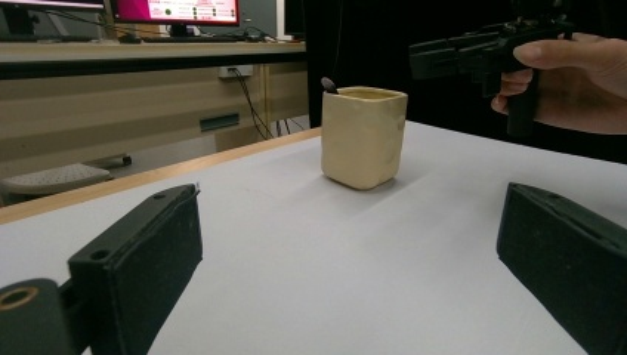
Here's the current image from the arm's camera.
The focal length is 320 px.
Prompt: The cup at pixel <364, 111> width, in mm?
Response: Looks like 96 millimeters.

